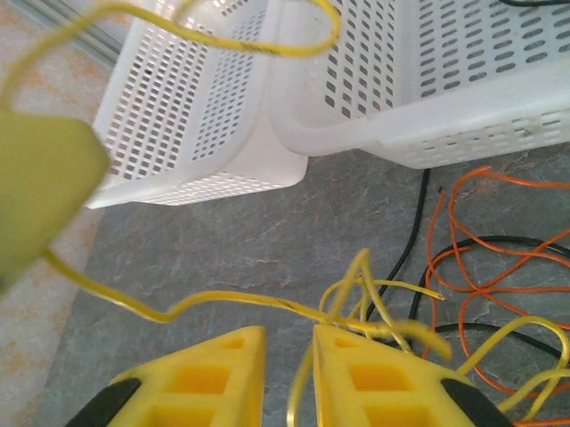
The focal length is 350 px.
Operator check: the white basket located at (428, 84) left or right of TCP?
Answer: right
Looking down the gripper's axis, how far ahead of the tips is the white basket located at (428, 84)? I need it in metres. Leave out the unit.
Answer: 0.193
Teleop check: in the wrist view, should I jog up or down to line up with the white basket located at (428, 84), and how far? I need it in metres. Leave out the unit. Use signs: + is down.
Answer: -0.046
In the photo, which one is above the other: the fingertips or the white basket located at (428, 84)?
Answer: the white basket located at (428, 84)
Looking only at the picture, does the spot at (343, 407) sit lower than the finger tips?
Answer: yes
